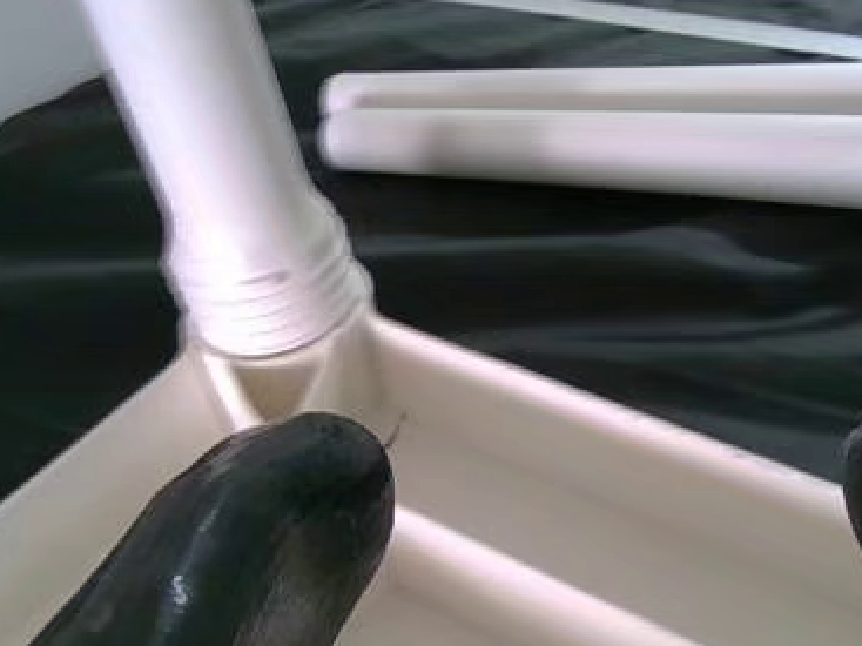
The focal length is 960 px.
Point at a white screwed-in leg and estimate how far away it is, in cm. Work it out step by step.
Pixel: (266, 278)
Edge pixels: (123, 110), (265, 54)
Size in the image = √((265 − 123)² + (110 − 54)²) = 153 px
Real size ≈ 4.0 cm
Depth = focal length × real size ÷ size in the image = 960 × 4.0 ÷ 153 = 25.1 cm
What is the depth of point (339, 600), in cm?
8.9
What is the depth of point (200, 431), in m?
0.30
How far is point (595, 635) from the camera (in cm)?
23.8
